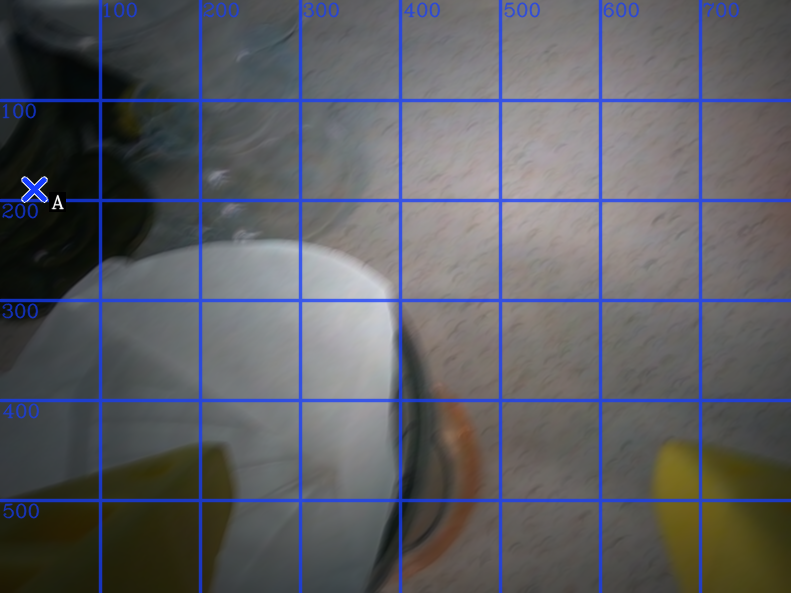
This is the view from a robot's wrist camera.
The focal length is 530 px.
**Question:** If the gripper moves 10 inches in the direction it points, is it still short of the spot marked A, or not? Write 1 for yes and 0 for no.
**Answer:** 0

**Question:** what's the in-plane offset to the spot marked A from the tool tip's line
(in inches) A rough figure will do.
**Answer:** Just 7 inches left and 0 inches up.

